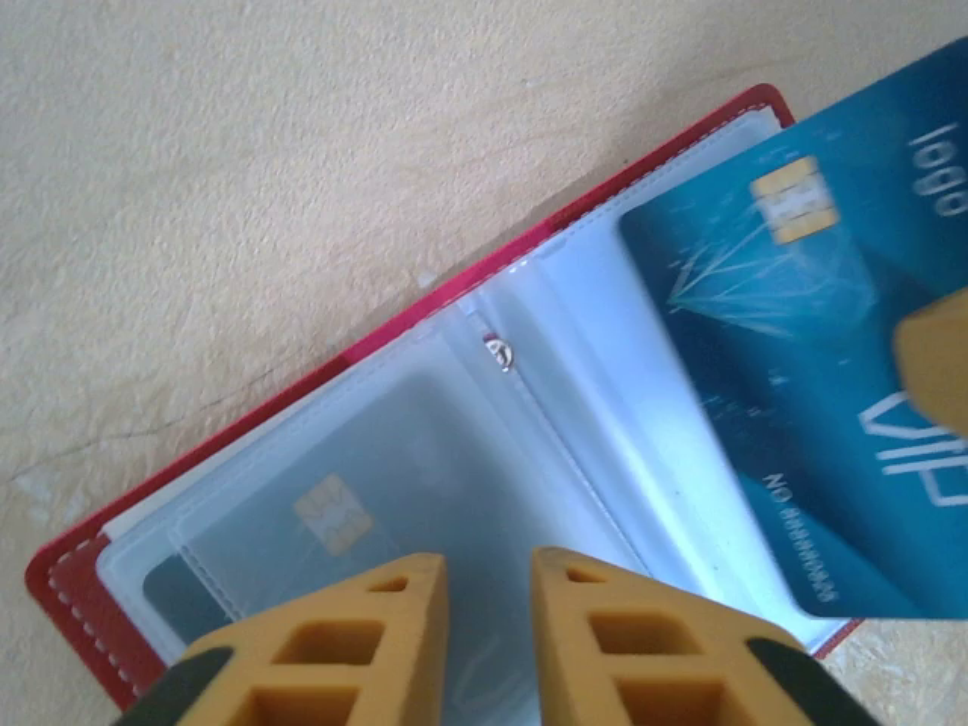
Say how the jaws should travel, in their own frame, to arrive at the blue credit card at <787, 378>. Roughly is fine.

5 centimeters right / 3 centimeters up / 2 centimeters forward.

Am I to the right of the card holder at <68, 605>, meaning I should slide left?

Yes.

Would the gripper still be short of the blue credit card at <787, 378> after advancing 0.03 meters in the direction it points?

No.

